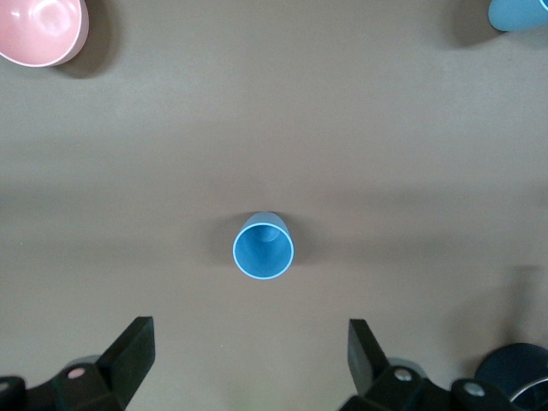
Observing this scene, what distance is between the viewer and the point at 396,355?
58.7 cm

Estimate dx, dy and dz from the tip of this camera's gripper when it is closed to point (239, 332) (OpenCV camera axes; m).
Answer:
(-0.054, 0.160, 0.414)

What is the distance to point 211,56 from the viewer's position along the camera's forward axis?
0.47 meters

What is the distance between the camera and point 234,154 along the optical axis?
50.0 centimetres

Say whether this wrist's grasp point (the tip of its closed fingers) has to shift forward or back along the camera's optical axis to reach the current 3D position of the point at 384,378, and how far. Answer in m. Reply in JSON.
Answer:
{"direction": "back", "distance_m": 0.060}

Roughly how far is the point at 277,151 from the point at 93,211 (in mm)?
308

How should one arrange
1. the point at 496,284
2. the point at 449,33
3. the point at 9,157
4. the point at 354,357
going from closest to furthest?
the point at 354,357 < the point at 449,33 < the point at 9,157 < the point at 496,284

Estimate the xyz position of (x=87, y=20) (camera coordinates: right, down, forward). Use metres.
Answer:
(-0.252, -0.249, 0.438)

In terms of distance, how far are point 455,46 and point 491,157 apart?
17.2 centimetres

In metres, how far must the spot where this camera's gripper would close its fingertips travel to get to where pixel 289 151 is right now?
0.36

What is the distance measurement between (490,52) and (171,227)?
0.54 m

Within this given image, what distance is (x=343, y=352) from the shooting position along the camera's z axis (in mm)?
587

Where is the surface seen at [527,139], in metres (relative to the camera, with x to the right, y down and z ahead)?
(0.377, -0.100, 0.491)

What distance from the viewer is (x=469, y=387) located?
3.80 inches

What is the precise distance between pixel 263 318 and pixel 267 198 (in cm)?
21.2

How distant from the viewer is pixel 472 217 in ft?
1.71

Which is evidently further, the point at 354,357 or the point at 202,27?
the point at 202,27

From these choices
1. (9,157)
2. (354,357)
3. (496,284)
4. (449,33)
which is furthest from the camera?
(496,284)

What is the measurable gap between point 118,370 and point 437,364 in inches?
24.79

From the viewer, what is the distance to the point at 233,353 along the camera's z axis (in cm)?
58.8

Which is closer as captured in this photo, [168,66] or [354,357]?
[354,357]

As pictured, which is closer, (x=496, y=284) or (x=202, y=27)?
(x=202, y=27)

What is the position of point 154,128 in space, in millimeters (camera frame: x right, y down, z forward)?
(-181, -116, 491)

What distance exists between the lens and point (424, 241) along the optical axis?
1.746 ft

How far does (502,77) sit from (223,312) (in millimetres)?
561

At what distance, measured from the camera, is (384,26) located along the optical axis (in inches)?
17.90

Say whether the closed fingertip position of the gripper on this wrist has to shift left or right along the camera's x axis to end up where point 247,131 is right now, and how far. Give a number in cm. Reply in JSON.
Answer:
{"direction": "left", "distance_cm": 3.1}
